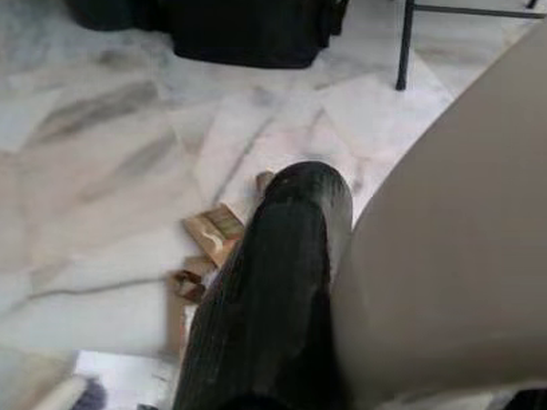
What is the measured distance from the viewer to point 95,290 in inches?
35.92

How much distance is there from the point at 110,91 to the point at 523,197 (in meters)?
1.23

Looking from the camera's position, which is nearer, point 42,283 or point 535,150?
point 535,150

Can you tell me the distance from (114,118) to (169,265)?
0.39 m

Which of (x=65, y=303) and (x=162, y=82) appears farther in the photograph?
(x=162, y=82)

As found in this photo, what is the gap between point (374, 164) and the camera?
3.500ft

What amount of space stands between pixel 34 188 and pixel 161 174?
8.87 inches

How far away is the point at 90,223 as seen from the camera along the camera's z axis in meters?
0.99

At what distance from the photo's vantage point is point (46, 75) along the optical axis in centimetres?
123.9

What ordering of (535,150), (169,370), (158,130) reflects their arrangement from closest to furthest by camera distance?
(535,150), (169,370), (158,130)

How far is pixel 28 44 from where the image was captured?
4.302 feet

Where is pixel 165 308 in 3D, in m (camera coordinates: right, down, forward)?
(-0.167, 0.164, 0.887)

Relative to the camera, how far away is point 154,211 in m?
1.00

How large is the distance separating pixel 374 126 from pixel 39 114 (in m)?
0.69

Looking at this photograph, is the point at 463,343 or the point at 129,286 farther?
the point at 129,286

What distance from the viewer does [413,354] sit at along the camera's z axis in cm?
7.3

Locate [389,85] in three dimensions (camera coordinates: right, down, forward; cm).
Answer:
(26.6, -27.3, 122.1)

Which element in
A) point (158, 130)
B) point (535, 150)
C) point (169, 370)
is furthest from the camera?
point (158, 130)

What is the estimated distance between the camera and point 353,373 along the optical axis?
76 millimetres

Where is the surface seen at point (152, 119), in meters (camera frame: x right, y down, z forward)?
(-0.246, -0.175, 1.149)

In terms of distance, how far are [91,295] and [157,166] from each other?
28.0cm

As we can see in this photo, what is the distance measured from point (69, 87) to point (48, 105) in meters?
0.06

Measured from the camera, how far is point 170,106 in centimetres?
117.6
